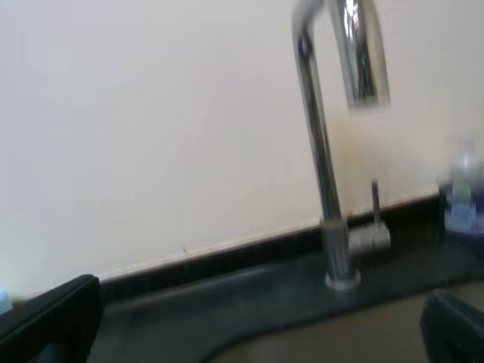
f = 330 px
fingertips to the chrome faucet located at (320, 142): 31.9 centimetres
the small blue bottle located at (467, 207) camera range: 44.7 centimetres
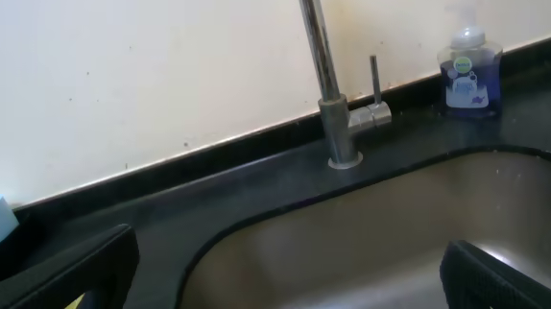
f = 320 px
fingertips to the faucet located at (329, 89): 30.1 centimetres
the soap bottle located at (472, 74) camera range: 41.0 centimetres
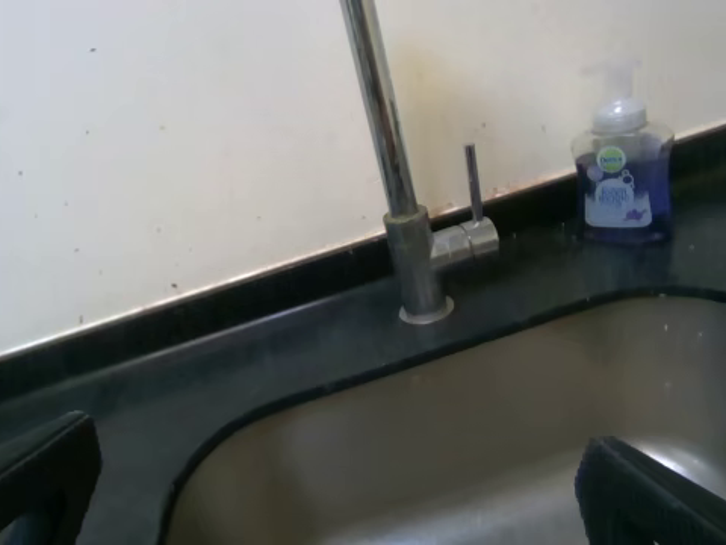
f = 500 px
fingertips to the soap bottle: 41.2 centimetres
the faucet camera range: 36.8 centimetres
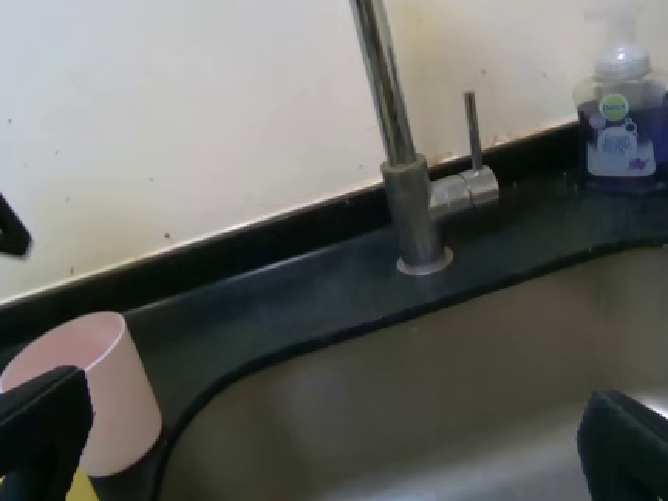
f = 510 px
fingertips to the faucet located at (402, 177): 29.3 centimetres
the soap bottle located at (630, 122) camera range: 41.0 centimetres
